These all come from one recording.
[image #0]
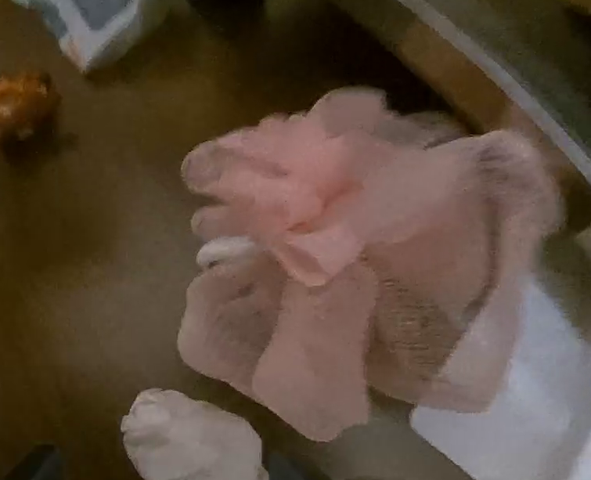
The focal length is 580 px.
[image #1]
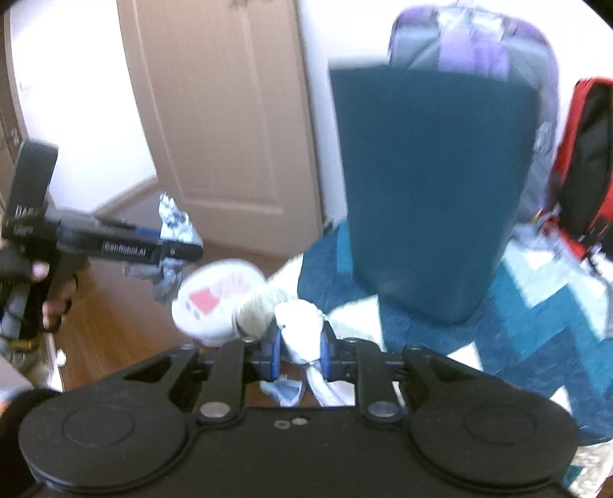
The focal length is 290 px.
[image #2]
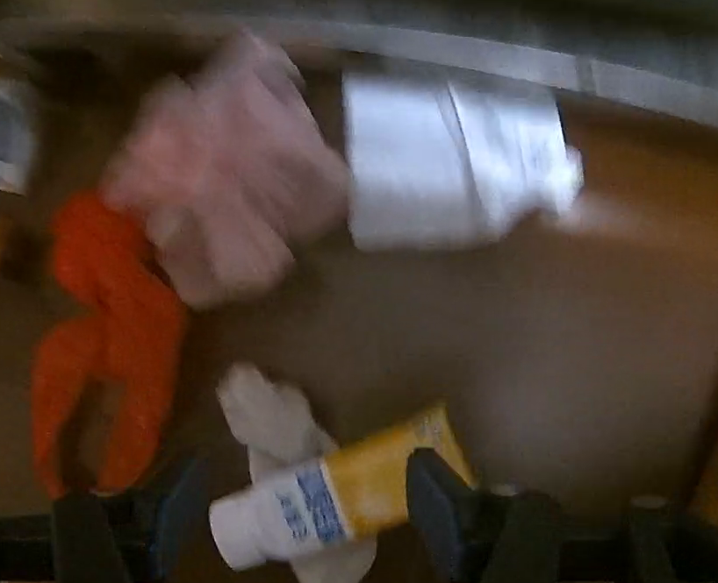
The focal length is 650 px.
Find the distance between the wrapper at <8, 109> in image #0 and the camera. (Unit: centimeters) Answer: Maybe 25.1 centimetres.
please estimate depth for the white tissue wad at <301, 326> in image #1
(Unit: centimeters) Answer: 12.2 centimetres.
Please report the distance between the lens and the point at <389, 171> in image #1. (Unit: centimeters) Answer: It's roughly 26.2 centimetres from the lens.
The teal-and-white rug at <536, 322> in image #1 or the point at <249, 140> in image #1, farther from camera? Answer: The point at <249, 140> in image #1 sits farther back.
